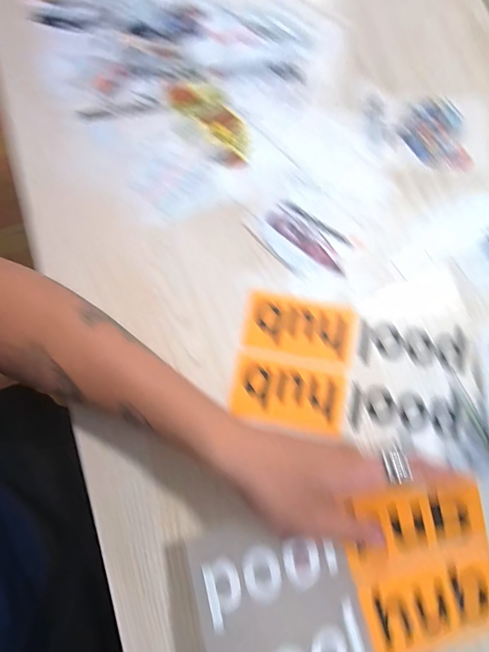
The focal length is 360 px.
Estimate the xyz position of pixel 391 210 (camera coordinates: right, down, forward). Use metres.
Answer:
(0.143, -0.112, 0.353)

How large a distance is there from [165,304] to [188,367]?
0.202ft

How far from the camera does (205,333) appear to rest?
32.7cm

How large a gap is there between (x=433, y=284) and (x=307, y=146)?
18.2cm

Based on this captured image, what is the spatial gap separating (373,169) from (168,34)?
255mm

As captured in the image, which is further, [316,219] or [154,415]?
[316,219]

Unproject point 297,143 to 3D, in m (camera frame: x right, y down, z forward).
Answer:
(0.052, -0.182, 0.361)

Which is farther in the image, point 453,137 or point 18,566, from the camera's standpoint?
point 453,137

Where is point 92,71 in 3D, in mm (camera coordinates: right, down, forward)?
(-153, -256, 365)

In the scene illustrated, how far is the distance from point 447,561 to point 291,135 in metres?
0.384

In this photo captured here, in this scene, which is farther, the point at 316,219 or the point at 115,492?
the point at 316,219

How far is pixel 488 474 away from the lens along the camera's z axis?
303mm

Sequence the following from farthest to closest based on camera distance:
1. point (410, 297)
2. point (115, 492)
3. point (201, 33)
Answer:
point (201, 33) > point (410, 297) > point (115, 492)

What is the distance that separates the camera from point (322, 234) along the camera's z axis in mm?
345

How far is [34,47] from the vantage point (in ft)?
1.211

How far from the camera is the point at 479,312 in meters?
0.335

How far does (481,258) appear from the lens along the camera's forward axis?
0.346 metres

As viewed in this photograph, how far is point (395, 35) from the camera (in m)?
0.375

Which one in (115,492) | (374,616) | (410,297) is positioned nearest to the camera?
(374,616)

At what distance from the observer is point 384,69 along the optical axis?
1.229 ft

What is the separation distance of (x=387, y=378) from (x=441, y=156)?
0.758ft

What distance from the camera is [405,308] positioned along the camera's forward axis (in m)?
0.335

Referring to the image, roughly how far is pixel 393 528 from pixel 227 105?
0.402 m
